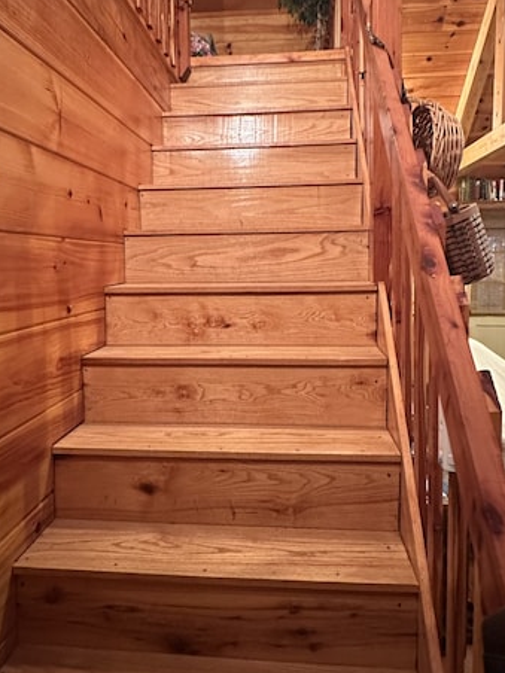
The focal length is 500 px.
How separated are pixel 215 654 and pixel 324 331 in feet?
3.01

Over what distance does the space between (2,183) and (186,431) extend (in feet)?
2.60

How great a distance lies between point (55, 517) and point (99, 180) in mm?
1014

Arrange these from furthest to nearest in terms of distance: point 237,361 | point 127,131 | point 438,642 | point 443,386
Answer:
1. point 127,131
2. point 237,361
3. point 438,642
4. point 443,386

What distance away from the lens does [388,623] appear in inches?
44.2

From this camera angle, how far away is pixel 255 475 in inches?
50.7

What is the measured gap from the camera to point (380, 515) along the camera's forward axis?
1.28 metres

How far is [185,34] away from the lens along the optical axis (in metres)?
2.52

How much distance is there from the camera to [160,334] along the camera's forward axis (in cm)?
167

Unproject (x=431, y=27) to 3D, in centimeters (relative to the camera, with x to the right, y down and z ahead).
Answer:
(159, -277, 421)

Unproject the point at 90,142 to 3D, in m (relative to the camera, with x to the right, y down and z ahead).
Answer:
(-0.51, -0.61, 1.49)

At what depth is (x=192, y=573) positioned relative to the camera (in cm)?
113

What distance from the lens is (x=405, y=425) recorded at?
1306mm

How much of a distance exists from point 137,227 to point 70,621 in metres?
1.36

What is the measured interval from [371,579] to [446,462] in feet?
3.42

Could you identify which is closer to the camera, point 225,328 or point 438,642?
point 438,642

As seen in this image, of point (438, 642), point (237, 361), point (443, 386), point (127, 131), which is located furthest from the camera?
point (127, 131)

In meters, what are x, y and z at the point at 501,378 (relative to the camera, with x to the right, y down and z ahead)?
(1.38, 0.22, 2.80)

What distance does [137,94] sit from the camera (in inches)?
76.4

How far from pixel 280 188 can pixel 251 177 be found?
26 cm

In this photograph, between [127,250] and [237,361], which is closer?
[237,361]

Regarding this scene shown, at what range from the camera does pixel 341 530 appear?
1.29m
